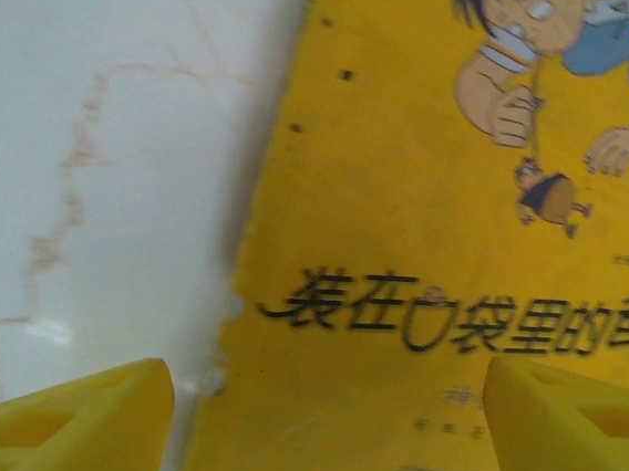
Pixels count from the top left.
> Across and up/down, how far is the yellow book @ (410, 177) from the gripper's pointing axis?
right: 1.9cm, then up: 3.6cm
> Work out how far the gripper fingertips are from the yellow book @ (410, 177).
4.9cm
